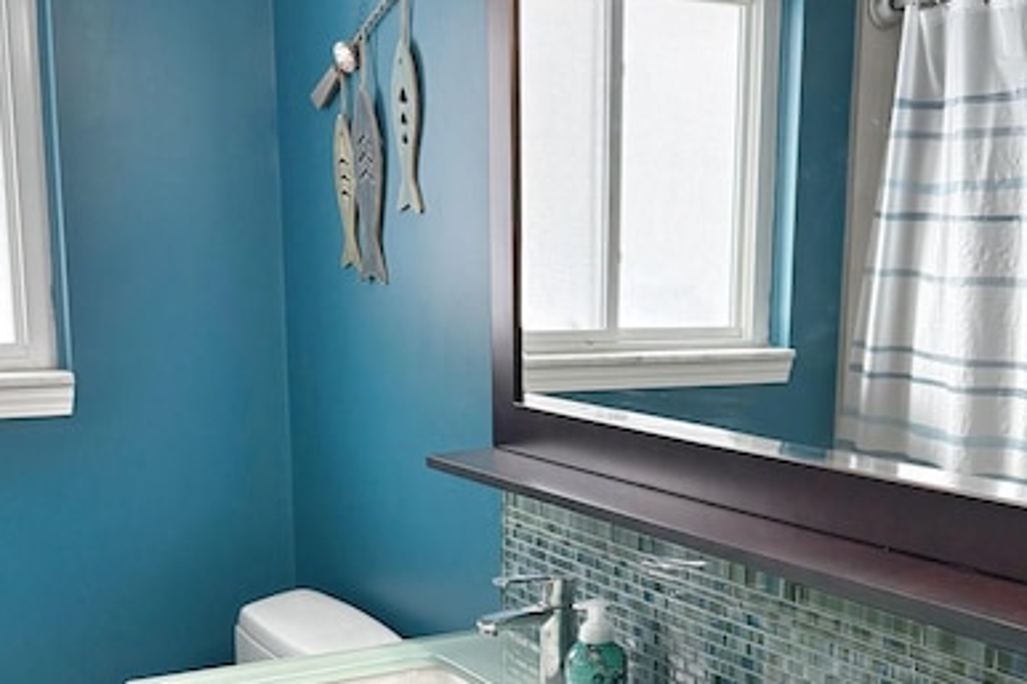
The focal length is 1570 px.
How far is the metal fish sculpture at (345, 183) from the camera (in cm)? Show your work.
Opposite edges: (339, 98), (350, 270)
True span ≈ 31.2 cm
Span in pixels = √((350 - 339)² + (270 - 98)²) = 172 px
Distance from the camera = focal length × true span / span in pixels = 1570 × 31.2 / 172 = 284.8 cm
